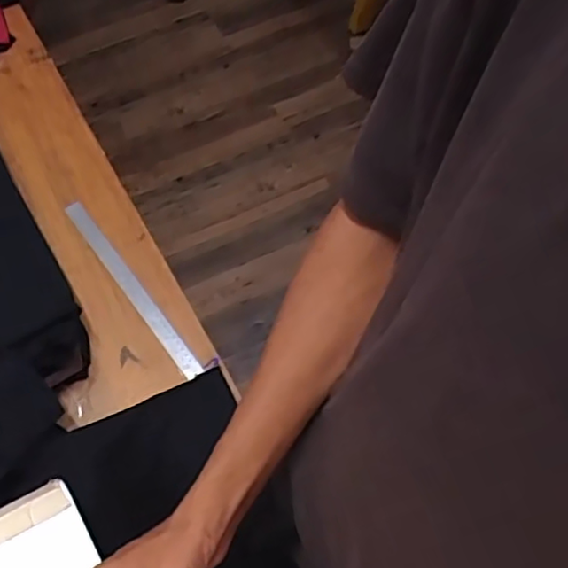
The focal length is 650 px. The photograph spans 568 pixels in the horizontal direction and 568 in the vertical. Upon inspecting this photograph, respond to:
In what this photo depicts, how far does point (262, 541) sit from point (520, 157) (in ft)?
1.224

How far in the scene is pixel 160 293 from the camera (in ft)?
2.929

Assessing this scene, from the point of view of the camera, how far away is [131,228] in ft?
3.014

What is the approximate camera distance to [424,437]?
12.96 inches

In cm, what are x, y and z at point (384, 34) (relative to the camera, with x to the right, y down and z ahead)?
(5.7, -15.5, 44.8)

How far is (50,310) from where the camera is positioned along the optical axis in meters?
0.777

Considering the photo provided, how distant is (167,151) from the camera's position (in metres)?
1.931

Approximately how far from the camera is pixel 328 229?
0.492 meters

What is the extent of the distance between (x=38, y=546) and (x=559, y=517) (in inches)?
18.72

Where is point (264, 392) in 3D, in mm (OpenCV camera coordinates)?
(-17, 81, 473)

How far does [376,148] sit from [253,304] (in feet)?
4.390

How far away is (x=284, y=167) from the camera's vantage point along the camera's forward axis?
199.1 cm

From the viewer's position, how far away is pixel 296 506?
524 millimetres

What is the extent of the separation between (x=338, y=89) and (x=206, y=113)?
1.376 ft

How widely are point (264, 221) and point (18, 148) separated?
1.007 m

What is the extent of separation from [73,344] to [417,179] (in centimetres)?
50.1

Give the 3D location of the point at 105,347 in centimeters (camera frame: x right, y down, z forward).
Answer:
(-24.3, 8.6, 83.6)

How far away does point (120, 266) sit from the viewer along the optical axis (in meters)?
0.885
